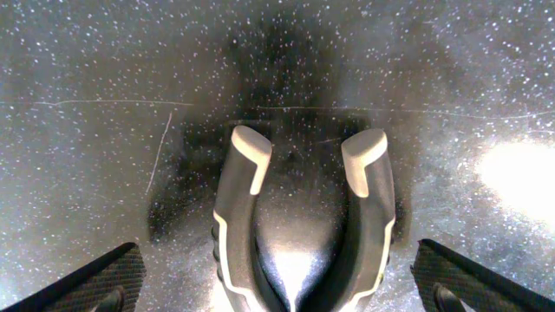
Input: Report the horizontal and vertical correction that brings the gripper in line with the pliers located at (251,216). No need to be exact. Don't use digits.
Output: Six millimetres to the left / twenty-one millimetres up
